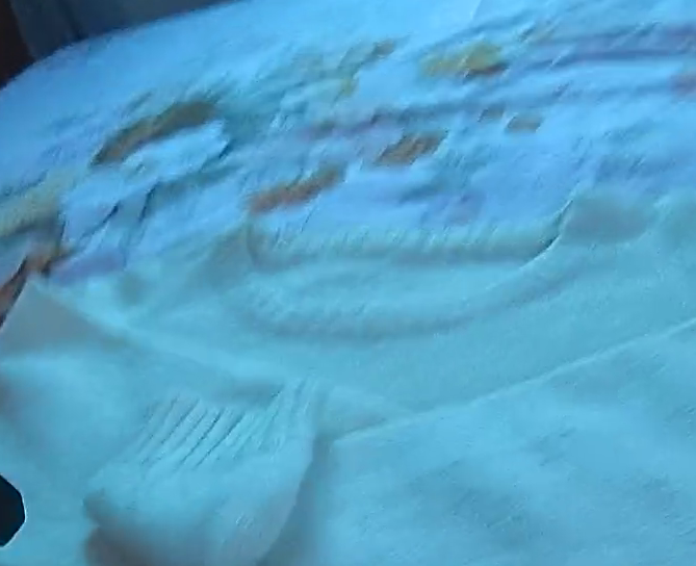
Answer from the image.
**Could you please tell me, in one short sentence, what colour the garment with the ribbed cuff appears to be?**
The garment appears pale blue-green.

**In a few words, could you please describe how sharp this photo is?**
Blurry, with smeared detail

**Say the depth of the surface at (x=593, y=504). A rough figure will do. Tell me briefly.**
In camera coordinates, the surface at (x=593, y=504) has a depth of 0.20 metres.

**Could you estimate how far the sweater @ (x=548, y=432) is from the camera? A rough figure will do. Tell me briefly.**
The z-distance from the camera to the sweater @ (x=548, y=432) is 0.23 metres.

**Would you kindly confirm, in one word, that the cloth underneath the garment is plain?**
Patterned

